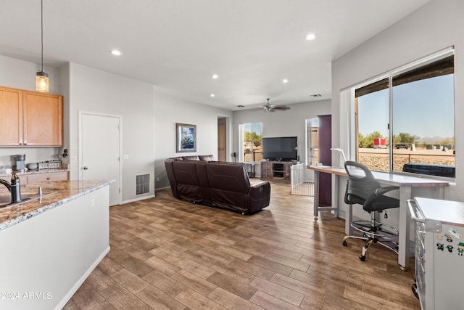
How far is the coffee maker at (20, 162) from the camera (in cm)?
381.3
